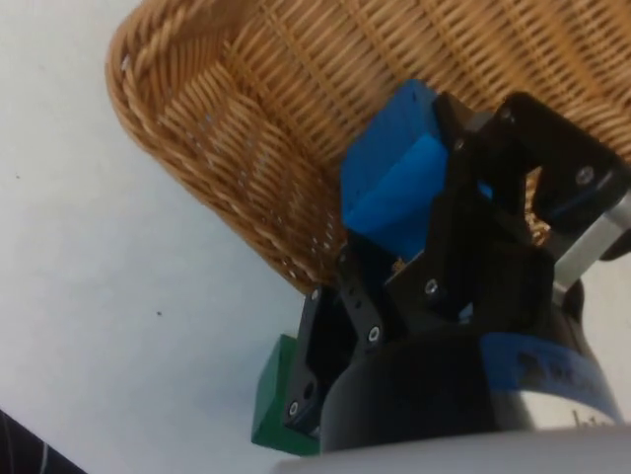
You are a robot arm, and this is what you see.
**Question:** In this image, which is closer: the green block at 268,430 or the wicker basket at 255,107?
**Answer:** Depth-wise, of the green block at 268,430 and the wicker basket at 255,107, the nearer is the wicker basket.

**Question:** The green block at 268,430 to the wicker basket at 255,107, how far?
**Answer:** The distance separating the green block at 268,430 and the wicker basket at 255,107 is roughly 19.6 centimeters.

